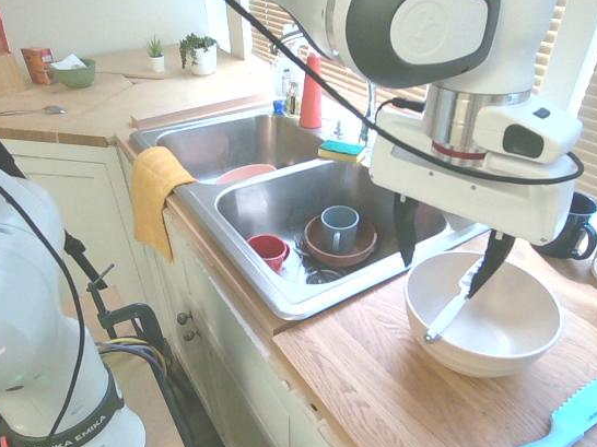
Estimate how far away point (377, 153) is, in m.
0.466
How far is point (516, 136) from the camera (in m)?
0.343
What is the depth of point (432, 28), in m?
0.288
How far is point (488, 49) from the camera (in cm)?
30.9
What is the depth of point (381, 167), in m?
0.471
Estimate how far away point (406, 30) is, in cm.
28.6
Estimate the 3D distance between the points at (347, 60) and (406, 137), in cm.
13.2
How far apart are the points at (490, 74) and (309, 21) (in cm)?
15.9
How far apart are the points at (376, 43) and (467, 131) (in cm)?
12.0
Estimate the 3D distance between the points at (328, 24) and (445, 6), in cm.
9.1
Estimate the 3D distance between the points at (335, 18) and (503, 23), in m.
0.122
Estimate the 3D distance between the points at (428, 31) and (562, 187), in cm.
16.7
